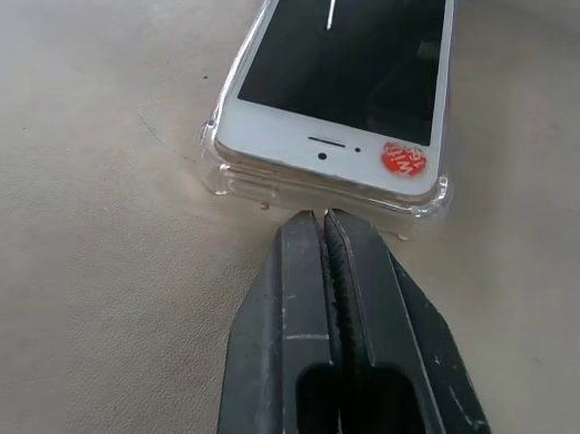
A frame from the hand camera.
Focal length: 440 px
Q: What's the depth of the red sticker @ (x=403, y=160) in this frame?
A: About 0.106 meters.
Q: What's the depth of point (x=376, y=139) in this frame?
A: About 0.108 meters.
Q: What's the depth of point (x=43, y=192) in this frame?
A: About 0.106 meters.
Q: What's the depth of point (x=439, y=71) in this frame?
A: About 0.120 meters.
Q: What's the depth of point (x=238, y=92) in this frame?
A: About 0.107 meters.
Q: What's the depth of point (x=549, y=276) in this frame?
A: About 0.108 meters.
